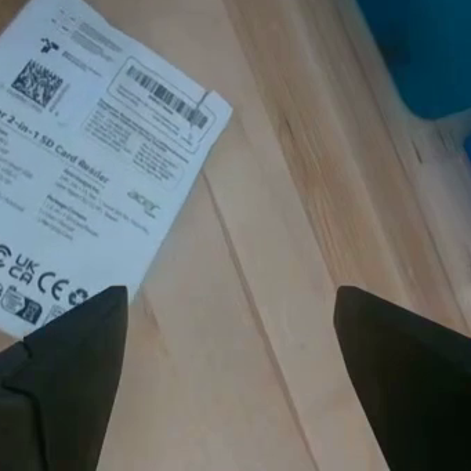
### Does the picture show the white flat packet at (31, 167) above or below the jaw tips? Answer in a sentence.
In the picture, the white flat packet at (31, 167) is above the jaw tips.

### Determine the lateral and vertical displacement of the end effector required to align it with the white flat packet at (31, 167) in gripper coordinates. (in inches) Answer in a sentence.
The sideways and vertical offset from the gripper's axis to the white flat packet at (31, 167) is 2.5 in left and 0.9 in up.

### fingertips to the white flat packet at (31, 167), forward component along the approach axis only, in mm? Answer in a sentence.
The approach depth from the fingertips to the white flat packet at (31, 167) is about 46 mm.

